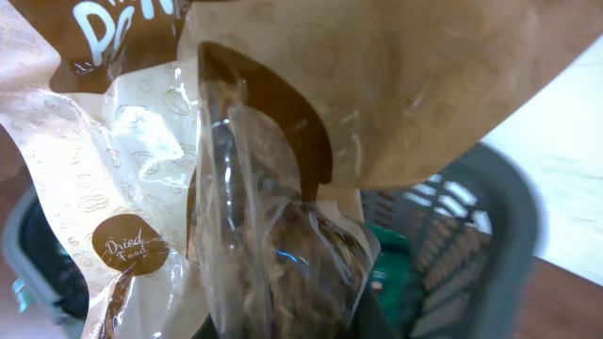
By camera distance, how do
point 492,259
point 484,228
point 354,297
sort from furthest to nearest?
1. point 484,228
2. point 492,259
3. point 354,297

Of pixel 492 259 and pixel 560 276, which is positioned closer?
pixel 492 259

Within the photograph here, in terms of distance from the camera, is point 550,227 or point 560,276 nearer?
point 550,227

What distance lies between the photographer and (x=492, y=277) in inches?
8.22

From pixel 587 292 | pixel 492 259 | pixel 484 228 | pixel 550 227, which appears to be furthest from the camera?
pixel 587 292

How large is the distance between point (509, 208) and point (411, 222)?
14.4 centimetres

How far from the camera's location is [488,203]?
24.6 centimetres

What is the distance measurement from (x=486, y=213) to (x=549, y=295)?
10.94 inches

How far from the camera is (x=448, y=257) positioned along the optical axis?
0.323m

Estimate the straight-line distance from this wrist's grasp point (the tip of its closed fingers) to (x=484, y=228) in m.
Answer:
0.223

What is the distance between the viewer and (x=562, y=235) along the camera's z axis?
37.4 cm

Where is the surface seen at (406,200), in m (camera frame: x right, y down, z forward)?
(0.118, 0.035, 0.334)

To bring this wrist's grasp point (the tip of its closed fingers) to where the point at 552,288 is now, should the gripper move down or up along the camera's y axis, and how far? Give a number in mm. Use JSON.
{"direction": "down", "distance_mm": 129}

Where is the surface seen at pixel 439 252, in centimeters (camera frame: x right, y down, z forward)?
(15.9, 9.6, 34.4)

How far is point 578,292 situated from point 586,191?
0.188 meters

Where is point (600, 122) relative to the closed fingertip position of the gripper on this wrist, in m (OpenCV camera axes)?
(0.260, -0.074, 0.167)

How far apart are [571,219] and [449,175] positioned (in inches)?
7.87

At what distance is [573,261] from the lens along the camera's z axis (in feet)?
1.305

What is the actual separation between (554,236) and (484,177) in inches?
9.43

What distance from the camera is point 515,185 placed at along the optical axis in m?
0.226

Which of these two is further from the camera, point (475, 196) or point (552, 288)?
point (552, 288)

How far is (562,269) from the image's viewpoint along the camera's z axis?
16.67 inches

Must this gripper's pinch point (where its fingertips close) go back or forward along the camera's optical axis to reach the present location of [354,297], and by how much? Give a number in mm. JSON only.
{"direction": "back", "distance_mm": 30}

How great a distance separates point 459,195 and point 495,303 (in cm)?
10.7

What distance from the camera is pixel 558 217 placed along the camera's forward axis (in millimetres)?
355

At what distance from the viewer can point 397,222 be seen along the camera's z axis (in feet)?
1.243

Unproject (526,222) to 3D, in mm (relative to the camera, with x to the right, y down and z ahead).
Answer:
(158, 38, 211)
